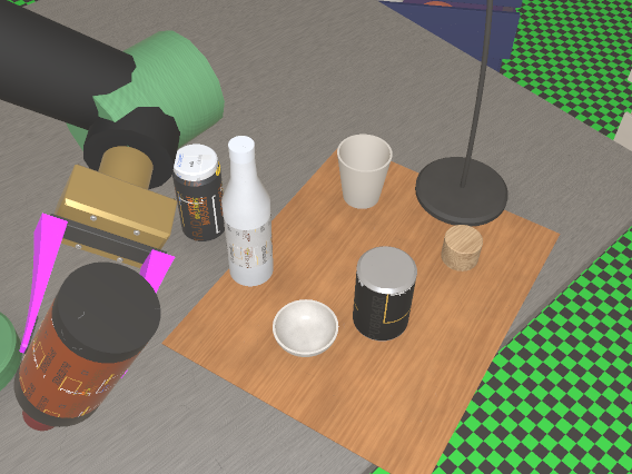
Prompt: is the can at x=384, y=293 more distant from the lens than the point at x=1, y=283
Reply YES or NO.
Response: NO.

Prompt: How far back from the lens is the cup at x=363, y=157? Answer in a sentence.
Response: That's 1138 mm.

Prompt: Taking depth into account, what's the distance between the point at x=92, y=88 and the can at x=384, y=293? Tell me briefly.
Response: Looks like 420 mm.

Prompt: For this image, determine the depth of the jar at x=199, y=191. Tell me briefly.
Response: Roughly 1010 mm from the viewpoint.

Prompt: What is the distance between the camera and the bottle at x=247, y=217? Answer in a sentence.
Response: It's roughly 935 mm from the lens.

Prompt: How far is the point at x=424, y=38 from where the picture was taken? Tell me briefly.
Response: Around 1428 mm.

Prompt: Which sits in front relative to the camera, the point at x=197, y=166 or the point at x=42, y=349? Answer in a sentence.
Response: The point at x=42, y=349 is closer to the camera.

